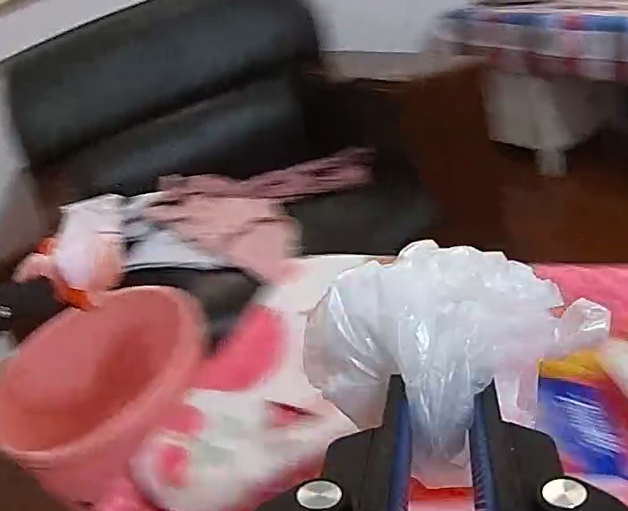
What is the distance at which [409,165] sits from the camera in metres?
0.949

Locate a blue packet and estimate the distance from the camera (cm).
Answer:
(584, 418), 25.7 cm

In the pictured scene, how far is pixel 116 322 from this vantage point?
0.554 meters

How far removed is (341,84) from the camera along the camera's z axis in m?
1.072

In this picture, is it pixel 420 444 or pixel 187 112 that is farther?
pixel 187 112

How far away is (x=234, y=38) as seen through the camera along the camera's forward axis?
125.7 centimetres

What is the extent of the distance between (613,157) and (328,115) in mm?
1071

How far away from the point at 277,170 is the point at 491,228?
46.6 cm

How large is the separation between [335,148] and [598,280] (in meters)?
0.898

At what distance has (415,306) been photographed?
12.3cm

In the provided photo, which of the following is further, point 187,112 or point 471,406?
point 187,112

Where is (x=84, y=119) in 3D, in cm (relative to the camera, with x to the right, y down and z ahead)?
(-53.4, -29.7, 115.3)

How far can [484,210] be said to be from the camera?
101.6cm

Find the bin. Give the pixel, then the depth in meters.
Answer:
(97,382), 0.560 meters

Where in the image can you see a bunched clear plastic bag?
[437,322]

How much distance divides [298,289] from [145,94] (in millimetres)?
900

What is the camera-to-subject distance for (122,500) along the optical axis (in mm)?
330

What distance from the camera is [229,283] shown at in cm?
85.6

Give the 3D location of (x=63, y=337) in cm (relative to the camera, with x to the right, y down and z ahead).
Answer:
(-27.0, 8.5, 53.8)

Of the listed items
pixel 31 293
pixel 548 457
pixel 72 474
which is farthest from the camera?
pixel 72 474
